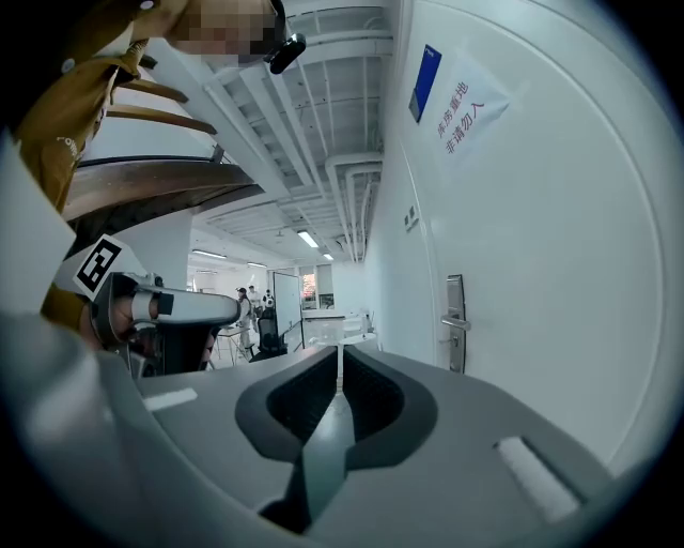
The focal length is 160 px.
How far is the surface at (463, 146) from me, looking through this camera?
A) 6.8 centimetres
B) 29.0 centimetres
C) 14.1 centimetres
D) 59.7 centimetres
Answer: B) 29.0 centimetres
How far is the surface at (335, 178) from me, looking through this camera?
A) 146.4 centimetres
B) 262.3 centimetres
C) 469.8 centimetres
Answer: A) 146.4 centimetres
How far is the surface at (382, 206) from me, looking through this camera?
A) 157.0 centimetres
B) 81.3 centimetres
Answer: A) 157.0 centimetres
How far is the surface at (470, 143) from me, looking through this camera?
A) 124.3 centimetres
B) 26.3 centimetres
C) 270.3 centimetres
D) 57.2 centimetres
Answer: B) 26.3 centimetres
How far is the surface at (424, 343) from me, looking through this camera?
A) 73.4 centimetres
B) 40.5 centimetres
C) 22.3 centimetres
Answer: A) 73.4 centimetres
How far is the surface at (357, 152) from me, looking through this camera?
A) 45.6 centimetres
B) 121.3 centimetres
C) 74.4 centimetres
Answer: B) 121.3 centimetres
